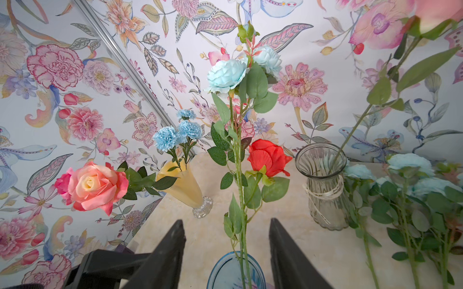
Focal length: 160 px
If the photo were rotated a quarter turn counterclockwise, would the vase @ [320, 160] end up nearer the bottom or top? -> top
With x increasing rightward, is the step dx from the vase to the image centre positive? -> no
